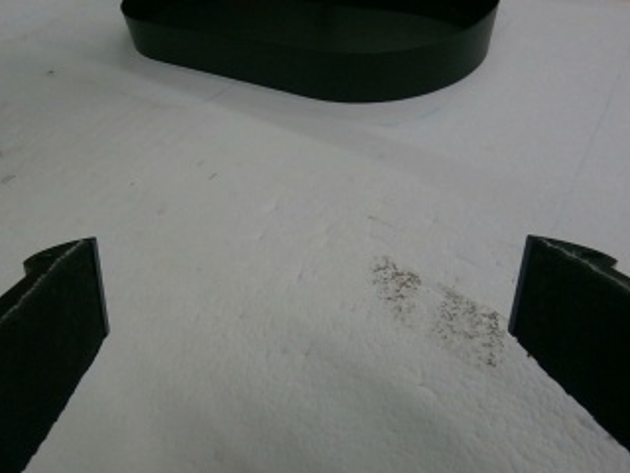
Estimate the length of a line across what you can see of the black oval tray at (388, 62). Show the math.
Real size ~ 24.5 cm
Edges: (140, 51), (485, 51)
Size in the image = 485 - 140 = 345 px
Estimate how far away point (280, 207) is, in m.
0.198
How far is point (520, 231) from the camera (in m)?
0.170
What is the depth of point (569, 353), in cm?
7.8
